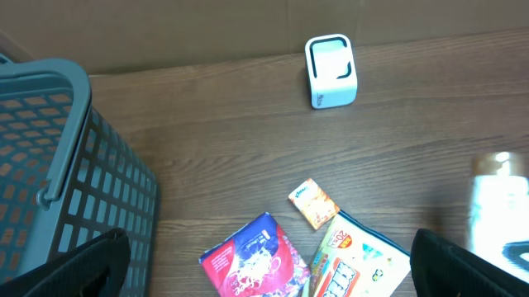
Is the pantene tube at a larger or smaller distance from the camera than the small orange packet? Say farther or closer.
closer
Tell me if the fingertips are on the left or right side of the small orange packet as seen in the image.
left
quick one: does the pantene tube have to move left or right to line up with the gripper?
left
